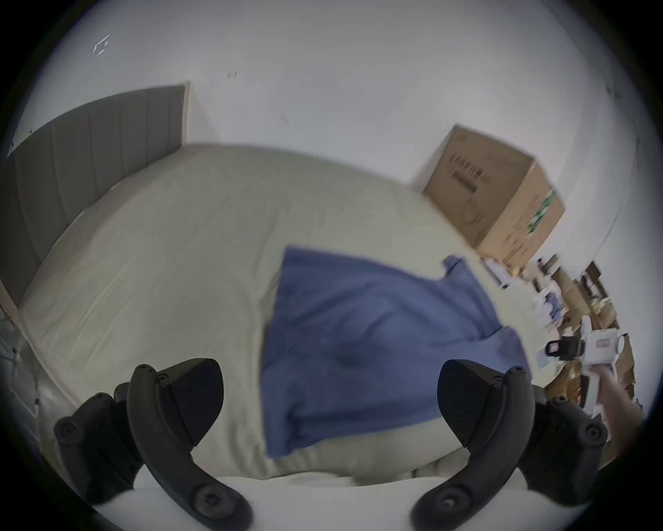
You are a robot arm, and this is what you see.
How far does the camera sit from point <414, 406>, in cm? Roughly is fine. 22 centimetres
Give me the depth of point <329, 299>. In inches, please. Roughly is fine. 12 inches
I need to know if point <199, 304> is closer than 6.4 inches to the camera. No
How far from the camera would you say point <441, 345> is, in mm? 316 millimetres
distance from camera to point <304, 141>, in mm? 903 millimetres
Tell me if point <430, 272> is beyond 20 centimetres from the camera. Yes
